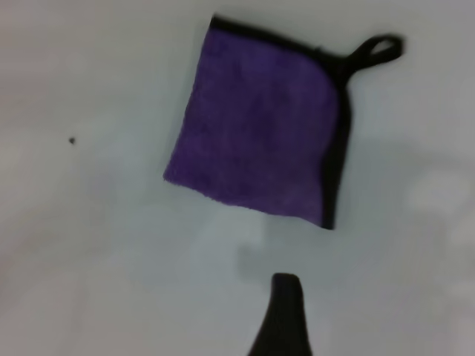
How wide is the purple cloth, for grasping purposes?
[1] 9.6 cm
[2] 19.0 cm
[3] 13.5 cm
[1] 9.6 cm
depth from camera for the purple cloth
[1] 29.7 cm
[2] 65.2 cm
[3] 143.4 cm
[1] 29.7 cm
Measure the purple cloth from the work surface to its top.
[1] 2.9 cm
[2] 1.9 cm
[2] 1.9 cm
